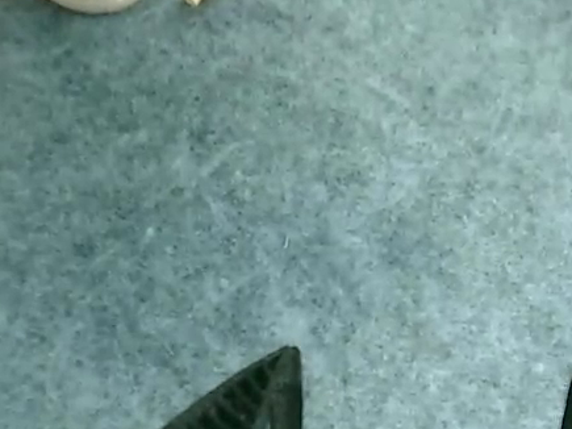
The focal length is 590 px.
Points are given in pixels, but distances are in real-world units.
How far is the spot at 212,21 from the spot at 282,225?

Somewhere around 2.4 inches.

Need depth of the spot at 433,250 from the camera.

Somewhere near 6.5 inches.

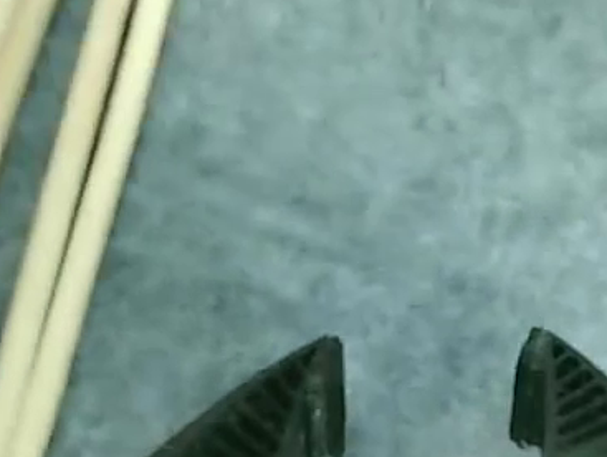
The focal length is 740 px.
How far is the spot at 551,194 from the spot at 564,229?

Somewhere around 0.3 inches.

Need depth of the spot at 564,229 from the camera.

Somewhere near 5.2 inches.

